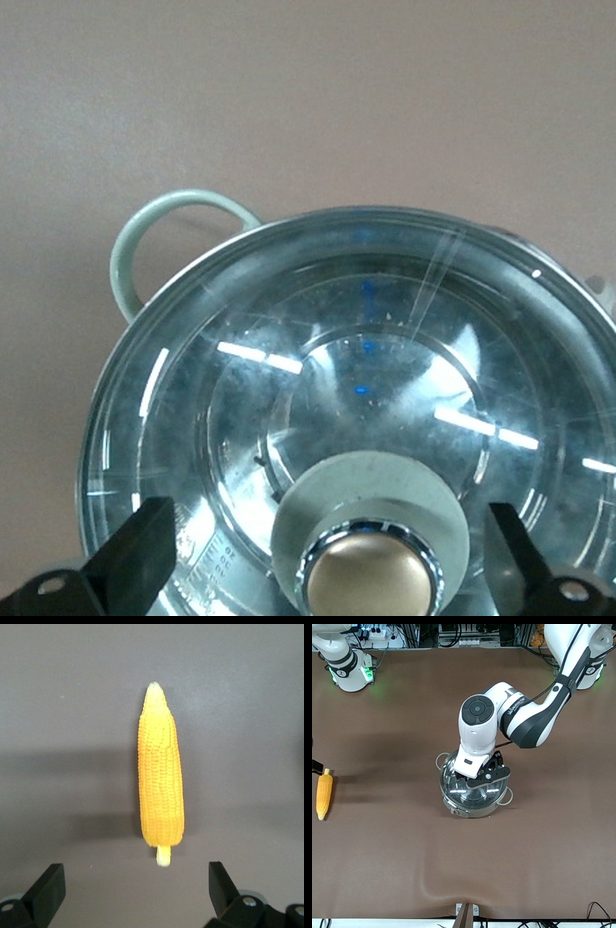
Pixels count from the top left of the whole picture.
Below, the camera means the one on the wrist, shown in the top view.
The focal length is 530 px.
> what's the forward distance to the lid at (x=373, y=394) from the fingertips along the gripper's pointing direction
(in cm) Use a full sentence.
The gripper's remaining advance to be level with the lid at (x=373, y=394) is 14.3 centimeters.
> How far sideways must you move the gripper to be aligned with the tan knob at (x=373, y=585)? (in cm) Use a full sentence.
Measured sideways from the fingers, the position of the tan knob at (x=373, y=585) is 1.3 centimeters to the right.
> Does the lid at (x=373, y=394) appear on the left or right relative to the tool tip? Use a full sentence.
In this image, the lid at (x=373, y=394) sits on the gripper's right.
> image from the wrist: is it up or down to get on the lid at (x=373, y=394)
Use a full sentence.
For the fingers to point right at the lid at (x=373, y=394), the wrist-cam view says move up.
